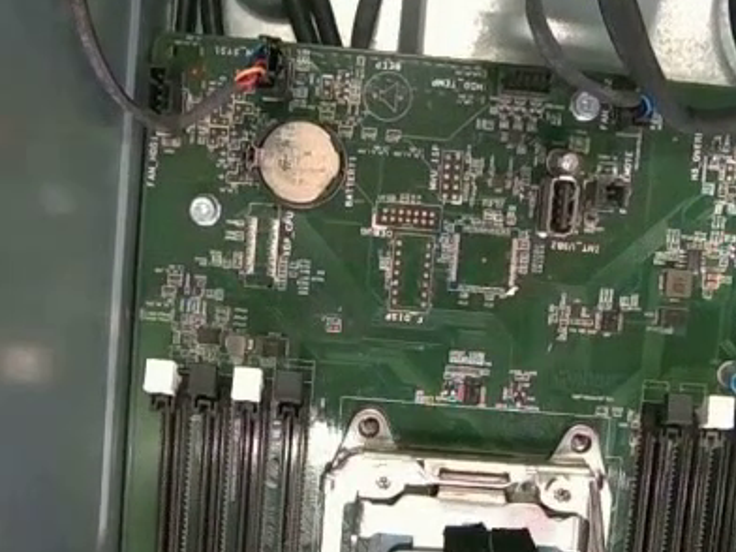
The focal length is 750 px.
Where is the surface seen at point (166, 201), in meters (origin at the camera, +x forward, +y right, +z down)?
(0.198, -0.052, -0.019)

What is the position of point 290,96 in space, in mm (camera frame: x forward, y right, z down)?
(194, -20, -46)

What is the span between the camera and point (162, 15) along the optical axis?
0.202m

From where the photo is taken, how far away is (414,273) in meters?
0.195

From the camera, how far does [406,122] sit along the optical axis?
19.3 centimetres

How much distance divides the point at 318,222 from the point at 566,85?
0.074 metres

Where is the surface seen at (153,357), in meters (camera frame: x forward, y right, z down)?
(0.201, -0.056, 0.021)

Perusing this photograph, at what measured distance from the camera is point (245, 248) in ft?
0.648

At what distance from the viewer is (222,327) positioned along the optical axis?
0.200m

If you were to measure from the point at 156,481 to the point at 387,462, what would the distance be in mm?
61

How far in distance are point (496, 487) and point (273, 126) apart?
4.29 inches

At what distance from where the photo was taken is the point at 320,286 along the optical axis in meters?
0.197

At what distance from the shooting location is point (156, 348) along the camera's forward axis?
0.201 meters

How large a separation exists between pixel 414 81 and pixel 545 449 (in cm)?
10.3

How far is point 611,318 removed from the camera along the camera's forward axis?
0.192 metres

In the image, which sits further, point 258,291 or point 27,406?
point 258,291

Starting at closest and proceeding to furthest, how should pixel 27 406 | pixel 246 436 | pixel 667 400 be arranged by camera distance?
pixel 27 406, pixel 667 400, pixel 246 436

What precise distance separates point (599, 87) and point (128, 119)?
11.8 centimetres

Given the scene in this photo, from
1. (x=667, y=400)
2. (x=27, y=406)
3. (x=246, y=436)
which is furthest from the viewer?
(x=246, y=436)

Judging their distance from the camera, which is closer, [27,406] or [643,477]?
[27,406]

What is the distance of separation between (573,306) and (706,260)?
0.125ft

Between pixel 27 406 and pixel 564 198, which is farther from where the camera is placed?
pixel 564 198

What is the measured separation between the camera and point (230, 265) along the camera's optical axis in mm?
198
